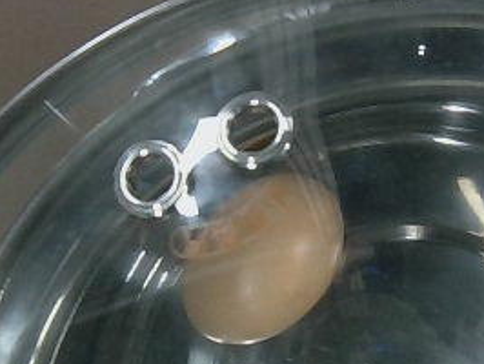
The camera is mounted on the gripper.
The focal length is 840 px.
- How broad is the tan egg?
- 0.057 m
